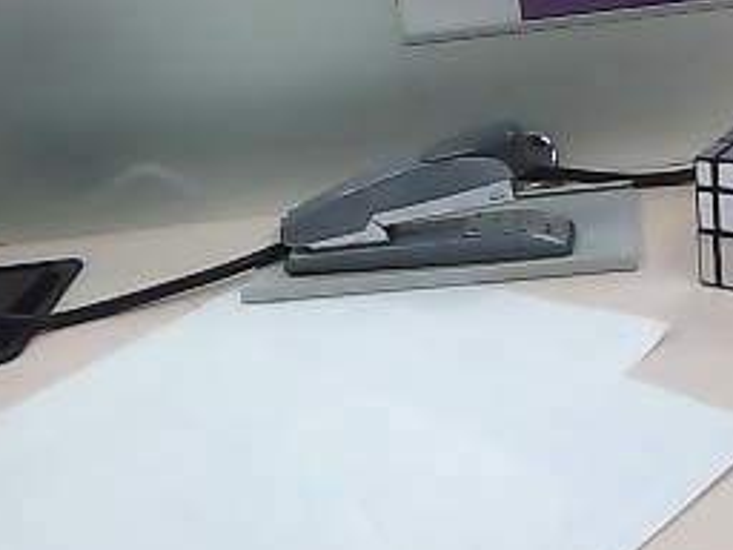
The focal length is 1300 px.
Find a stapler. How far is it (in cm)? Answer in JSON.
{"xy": [442, 204], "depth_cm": 59.6}
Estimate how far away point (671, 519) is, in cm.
40.2
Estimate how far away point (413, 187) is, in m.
0.60
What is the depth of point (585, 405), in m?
0.47
